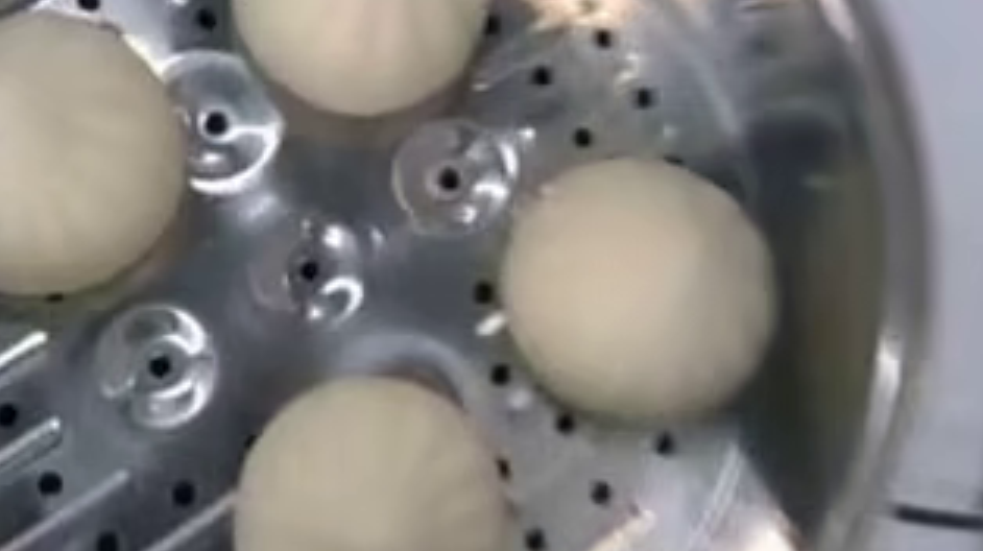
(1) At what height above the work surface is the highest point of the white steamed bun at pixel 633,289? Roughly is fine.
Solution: 19 centimetres
